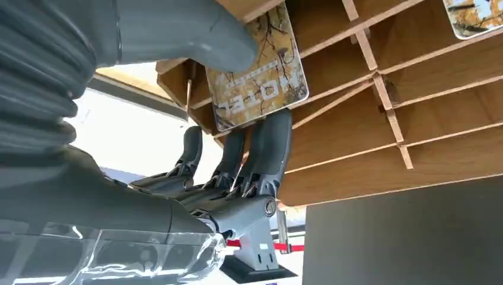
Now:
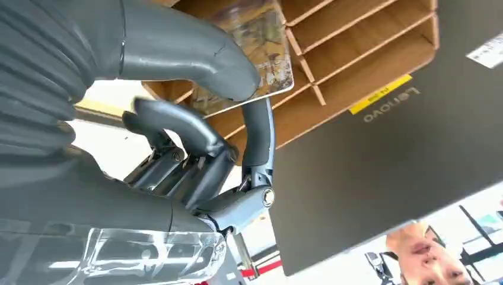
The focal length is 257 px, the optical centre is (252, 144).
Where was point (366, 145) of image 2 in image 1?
[446, 219]
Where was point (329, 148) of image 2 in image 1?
[395, 200]
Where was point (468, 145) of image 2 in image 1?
out of view
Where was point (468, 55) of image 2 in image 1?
out of view
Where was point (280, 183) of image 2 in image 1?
[324, 216]
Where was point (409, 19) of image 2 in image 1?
out of view
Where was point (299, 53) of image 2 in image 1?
[386, 109]
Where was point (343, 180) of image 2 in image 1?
[399, 249]
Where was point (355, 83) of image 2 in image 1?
[457, 158]
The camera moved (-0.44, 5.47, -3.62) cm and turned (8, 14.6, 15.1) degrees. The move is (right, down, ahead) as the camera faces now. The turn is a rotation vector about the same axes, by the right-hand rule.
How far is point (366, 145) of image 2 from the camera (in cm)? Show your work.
In image 1: (446, 219)
Lens distortion: small
Corrected for the turn = (446, 219) rotated by (-8, -14.6, -15.1) degrees = (378, 205)
Shift in y = 205 − 145 = 60 px
Pixels from centre = 205 − 144 = 61 px
Depth = (focal length × move down − pixels from centre × move ahead) / shift = (257 × 5.47 − 61 × (-3.62)) / 60 = (1405.79 − (-220.82)) / 60 = 1626.61 / 60 = 27.1 cm
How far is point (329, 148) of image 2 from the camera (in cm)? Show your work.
In image 1: (395, 200)
Lens distortion: small
Corrected for the turn = (395, 200) rotated by (-8, -14.6, -15.1) degrees = (335, 202)
Shift in y = 202 − 148 = 54 px
Pixels from centre = 202 − 144 = 58 px
Depth = (focal length × move down − pixels from centre × move ahead) / shift = (257 × 5.47 − 58 × (-3.62)) / 54 = (1405.79 − (-209.96)) / 54 = 1615.75 / 54 = 29.9 cm
